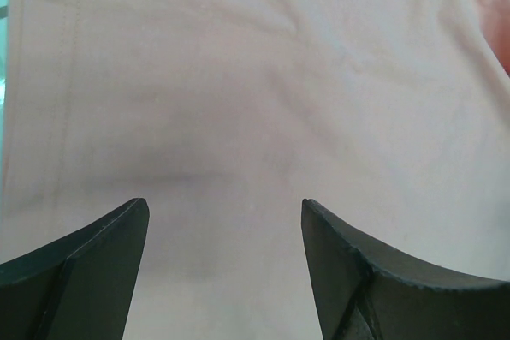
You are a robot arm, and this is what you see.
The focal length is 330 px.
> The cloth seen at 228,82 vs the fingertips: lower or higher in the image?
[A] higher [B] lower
A
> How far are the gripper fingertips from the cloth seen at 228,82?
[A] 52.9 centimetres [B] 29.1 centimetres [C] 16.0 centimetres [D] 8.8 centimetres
D
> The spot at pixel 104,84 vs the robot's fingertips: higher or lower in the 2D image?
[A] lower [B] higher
B
